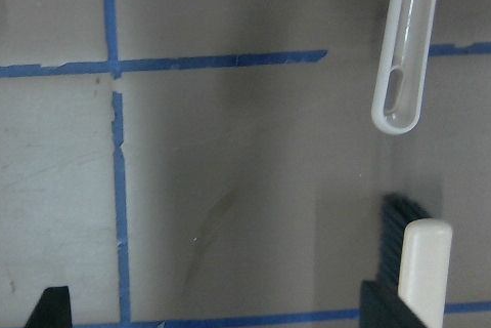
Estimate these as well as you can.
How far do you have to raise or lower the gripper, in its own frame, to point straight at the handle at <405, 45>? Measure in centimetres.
9.3 centimetres up.
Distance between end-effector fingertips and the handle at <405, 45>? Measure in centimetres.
26.2 centimetres.
